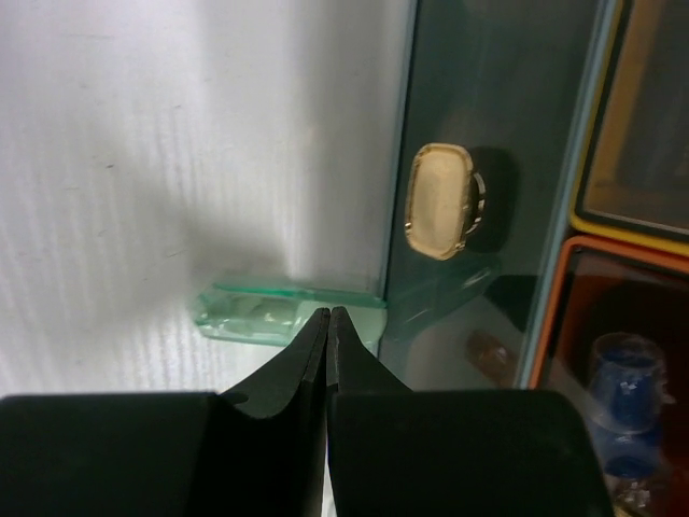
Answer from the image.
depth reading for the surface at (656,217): 103 mm
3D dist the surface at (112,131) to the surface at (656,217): 149 mm
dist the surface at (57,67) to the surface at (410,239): 119 mm
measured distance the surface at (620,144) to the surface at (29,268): 166 mm
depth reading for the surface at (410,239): 157 mm
